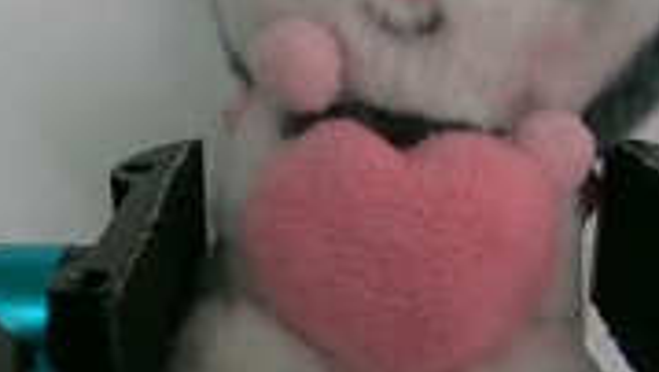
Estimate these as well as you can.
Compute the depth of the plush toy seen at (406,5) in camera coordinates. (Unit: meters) 0.072 meters from the camera.
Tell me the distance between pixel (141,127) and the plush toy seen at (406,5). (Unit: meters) About 0.066 meters.
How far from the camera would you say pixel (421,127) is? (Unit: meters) Looks like 0.073 meters.
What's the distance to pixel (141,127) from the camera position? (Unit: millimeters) Looks like 126 millimeters.
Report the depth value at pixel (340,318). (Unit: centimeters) 7.0 centimeters, roughly.
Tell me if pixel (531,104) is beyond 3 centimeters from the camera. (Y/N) Y
